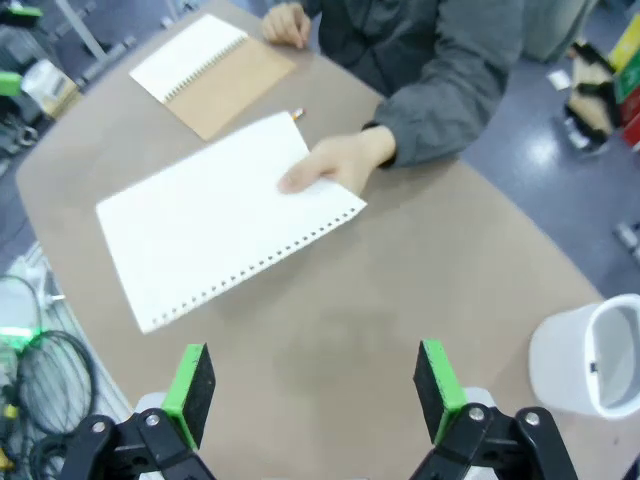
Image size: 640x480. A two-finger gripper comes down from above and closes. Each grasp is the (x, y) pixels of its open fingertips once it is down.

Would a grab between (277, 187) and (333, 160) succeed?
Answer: No

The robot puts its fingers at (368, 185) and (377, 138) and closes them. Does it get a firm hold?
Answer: No

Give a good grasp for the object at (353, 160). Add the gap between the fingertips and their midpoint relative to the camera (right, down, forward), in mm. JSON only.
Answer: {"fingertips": [[332, 181], [341, 134]], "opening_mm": 76, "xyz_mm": [18, -102, 387]}

